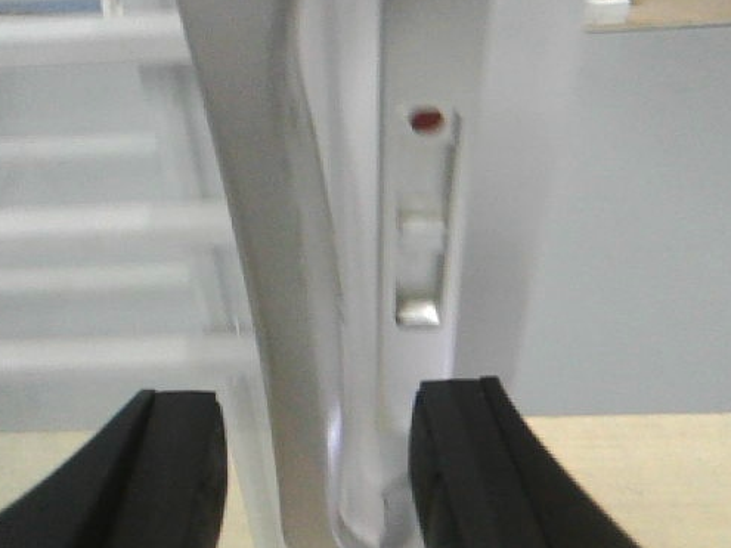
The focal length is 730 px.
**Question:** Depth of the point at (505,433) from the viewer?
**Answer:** Along the camera's viewing axis, the point at (505,433) is 4.1 inches out.

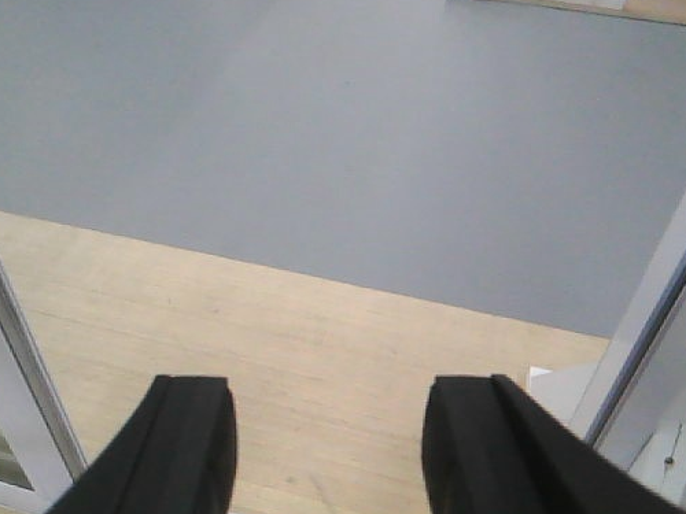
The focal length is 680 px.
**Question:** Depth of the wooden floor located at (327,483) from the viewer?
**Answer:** Along the camera's viewing axis, the wooden floor located at (327,483) is 43.5 inches out.

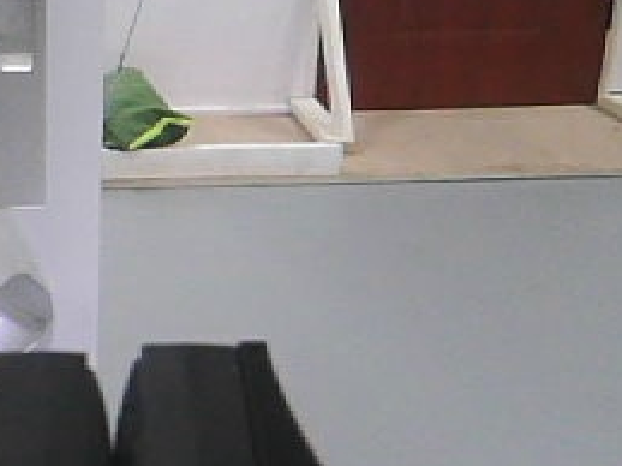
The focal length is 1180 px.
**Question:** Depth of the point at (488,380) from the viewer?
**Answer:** Along the camera's viewing axis, the point at (488,380) is 82.2 inches out.

